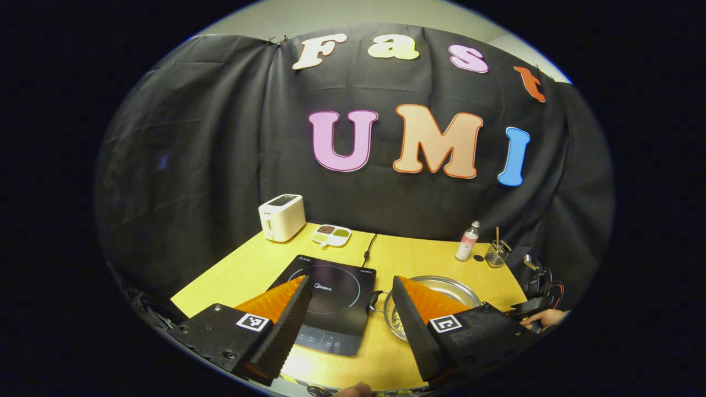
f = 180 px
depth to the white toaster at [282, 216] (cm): 64.1
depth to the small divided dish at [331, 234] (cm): 75.4
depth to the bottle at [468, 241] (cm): 54.8
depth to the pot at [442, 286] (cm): 39.5
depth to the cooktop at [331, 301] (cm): 36.1
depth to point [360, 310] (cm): 33.9
